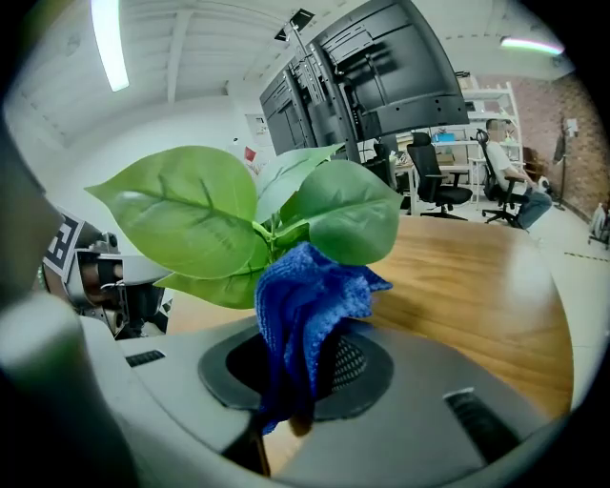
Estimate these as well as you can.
Locate the blue cloth with one point. Write "NOT_FOUND" for anything that's not in the picture.
column 307, row 303
